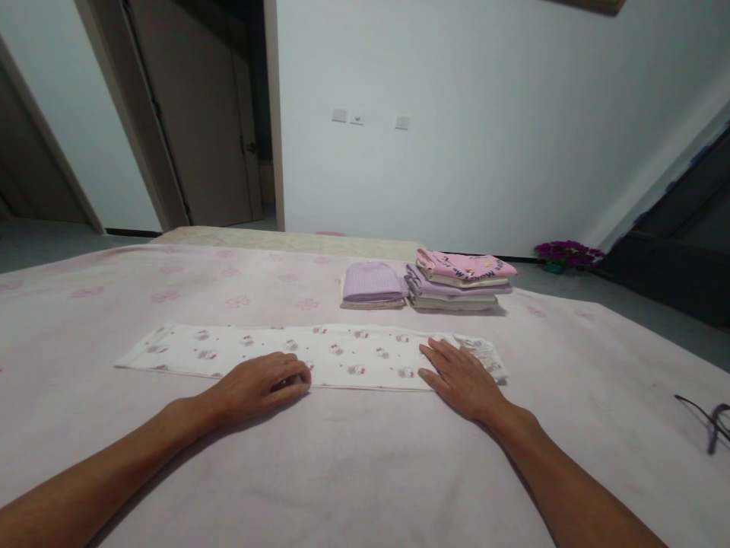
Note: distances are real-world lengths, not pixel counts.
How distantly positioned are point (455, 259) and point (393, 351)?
0.320 metres

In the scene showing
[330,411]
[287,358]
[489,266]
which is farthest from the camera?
[489,266]

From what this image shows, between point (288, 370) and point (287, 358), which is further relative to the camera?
point (287, 358)

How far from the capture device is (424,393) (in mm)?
363

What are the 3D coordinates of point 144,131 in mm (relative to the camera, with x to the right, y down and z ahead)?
(-1315, -1128, 1403)

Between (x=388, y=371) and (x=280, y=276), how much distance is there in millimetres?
424

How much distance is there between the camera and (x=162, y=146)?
1560 mm

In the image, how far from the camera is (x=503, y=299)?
2.237 ft

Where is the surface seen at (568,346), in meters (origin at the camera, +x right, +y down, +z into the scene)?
(0.427, 0.203, 0.497)

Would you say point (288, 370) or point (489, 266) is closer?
point (288, 370)

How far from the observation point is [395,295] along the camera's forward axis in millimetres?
537

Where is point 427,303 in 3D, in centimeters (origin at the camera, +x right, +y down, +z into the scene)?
(14.6, 9.2, 55.6)

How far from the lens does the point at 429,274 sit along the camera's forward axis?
0.518 m

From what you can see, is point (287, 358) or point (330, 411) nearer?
point (330, 411)

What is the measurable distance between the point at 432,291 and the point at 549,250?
2.266 metres

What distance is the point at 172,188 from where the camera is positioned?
5.750 ft

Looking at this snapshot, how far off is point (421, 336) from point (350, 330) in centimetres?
14.4

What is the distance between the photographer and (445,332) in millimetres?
489

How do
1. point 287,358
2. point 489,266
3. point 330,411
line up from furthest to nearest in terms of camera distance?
point 489,266
point 287,358
point 330,411

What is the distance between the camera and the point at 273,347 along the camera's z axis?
16.30 inches

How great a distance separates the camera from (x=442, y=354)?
41.7cm

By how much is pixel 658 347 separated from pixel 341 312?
734 mm

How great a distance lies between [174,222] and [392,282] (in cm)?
216.1
